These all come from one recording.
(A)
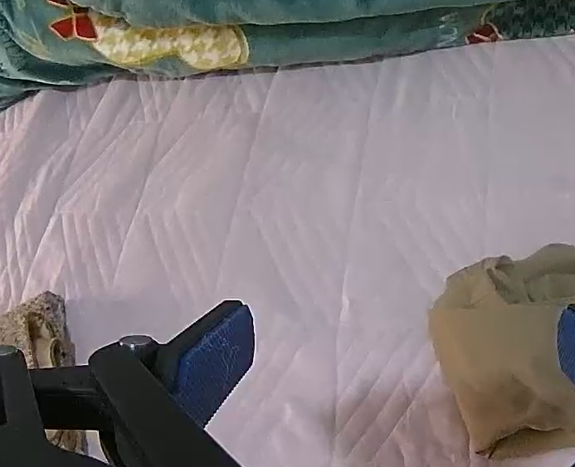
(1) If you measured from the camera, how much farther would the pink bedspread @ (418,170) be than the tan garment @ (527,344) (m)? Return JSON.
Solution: {"result_m": 0.175}
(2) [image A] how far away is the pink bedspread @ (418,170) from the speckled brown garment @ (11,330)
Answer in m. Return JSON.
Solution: {"result_m": 0.471}
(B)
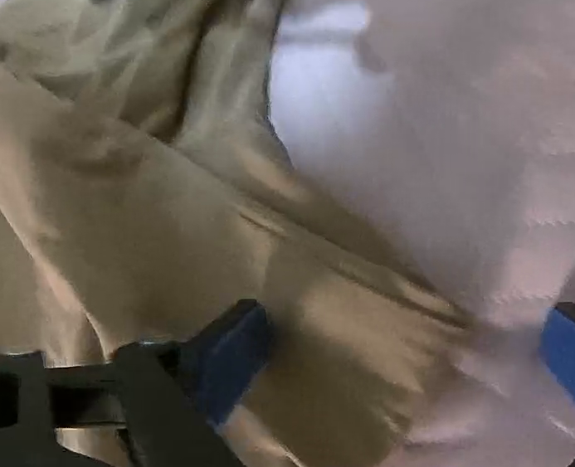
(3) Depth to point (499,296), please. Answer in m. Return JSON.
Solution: {"result_m": 0.160}
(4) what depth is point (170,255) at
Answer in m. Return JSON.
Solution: {"result_m": 0.159}
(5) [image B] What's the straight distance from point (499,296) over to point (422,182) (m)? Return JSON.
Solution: {"result_m": 0.041}
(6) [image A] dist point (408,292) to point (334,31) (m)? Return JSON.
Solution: {"result_m": 0.307}
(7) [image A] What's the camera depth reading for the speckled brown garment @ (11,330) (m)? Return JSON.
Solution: {"result_m": 0.629}
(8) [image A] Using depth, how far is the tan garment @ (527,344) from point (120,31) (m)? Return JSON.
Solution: {"result_m": 0.584}
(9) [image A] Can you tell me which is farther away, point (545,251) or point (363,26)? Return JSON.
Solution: {"result": "point (363,26)"}
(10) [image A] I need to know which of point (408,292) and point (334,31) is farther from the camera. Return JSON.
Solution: {"result": "point (334,31)"}
